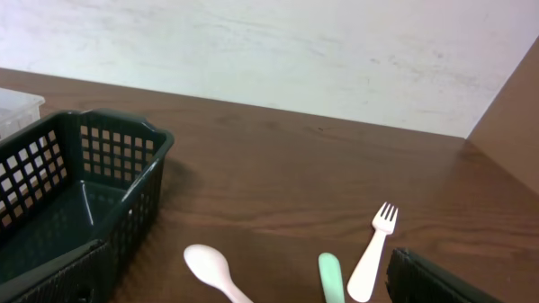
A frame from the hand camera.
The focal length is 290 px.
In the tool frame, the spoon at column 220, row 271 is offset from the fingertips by 0.027 meters to the left, 0.134 meters down and 0.131 meters forward.
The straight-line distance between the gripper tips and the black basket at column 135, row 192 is 0.162 meters.
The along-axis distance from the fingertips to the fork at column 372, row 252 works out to 0.179 meters.
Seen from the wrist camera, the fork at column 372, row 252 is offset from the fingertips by 0.136 meters to the right.
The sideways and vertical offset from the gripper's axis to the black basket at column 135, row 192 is 0.090 meters to the left and 0.048 meters down.
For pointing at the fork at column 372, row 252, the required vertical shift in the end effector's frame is down.
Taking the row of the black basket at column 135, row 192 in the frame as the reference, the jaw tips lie below it.
